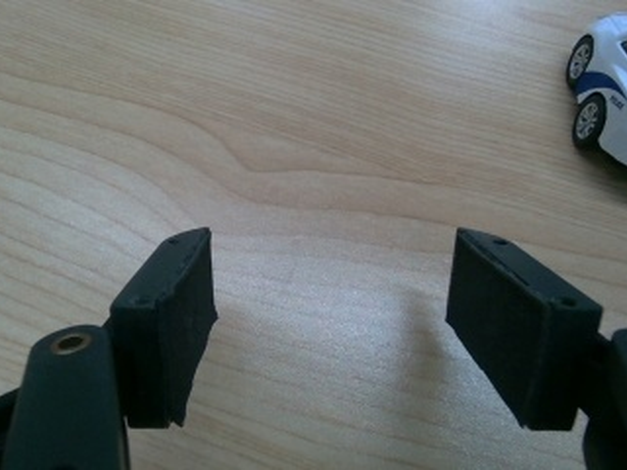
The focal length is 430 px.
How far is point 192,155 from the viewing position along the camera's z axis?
140 millimetres

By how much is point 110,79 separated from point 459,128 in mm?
127

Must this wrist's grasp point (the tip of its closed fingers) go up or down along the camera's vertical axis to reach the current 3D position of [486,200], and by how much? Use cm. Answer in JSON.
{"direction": "up", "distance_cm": 1.9}

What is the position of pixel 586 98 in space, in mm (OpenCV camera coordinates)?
(88, -44, 141)

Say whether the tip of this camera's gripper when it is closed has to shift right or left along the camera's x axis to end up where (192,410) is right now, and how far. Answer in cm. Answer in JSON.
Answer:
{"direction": "left", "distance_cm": 3.4}

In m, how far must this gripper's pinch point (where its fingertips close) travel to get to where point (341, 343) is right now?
0.021

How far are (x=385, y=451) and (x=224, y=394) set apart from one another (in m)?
0.042

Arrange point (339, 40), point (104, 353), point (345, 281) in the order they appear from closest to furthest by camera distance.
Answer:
1. point (104, 353)
2. point (345, 281)
3. point (339, 40)

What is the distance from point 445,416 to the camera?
10.7 cm

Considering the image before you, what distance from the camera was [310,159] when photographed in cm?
14.0

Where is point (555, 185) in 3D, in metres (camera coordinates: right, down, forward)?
(0.077, -0.016, 0.138)

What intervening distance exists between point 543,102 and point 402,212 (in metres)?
0.070

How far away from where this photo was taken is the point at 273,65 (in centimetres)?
15.8

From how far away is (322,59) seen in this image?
0.525 ft

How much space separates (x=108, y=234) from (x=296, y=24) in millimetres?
109

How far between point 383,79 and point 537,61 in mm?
59

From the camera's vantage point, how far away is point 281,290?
12.0 cm

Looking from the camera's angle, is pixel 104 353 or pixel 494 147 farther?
pixel 494 147

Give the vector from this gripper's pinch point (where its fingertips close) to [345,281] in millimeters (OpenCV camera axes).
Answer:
(5, 5, 10)

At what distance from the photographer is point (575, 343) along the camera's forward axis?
67mm

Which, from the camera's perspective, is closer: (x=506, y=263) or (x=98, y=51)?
(x=506, y=263)

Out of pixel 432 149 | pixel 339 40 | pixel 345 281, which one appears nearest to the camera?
pixel 345 281

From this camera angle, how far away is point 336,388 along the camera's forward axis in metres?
0.109

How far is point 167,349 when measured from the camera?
0.219ft

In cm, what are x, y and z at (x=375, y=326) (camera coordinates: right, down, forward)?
(1.7, 2.5, 11.7)

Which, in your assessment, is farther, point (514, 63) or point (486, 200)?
point (514, 63)

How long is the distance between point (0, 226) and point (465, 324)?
0.136 m
